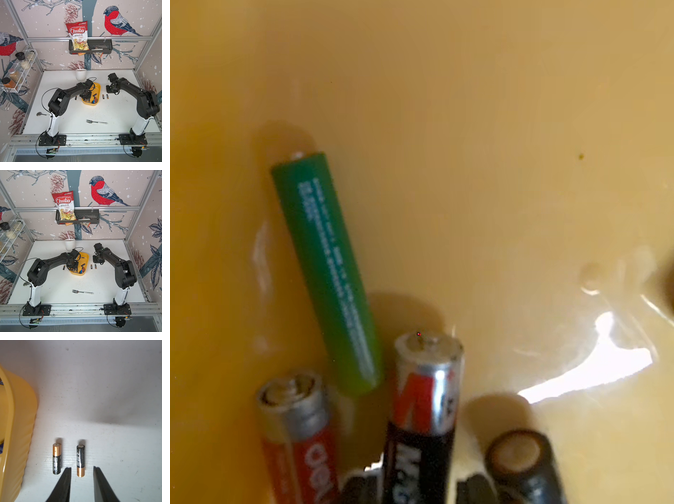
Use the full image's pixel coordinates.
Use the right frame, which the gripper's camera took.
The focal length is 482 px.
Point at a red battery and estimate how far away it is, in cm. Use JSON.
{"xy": [306, 471], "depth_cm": 8.6}
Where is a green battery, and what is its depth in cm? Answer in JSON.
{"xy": [328, 270], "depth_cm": 8.7}
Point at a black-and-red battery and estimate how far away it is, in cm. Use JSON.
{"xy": [420, 455], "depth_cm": 8.5}
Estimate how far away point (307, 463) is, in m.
0.086
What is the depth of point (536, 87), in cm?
9.2
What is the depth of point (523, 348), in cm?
10.2
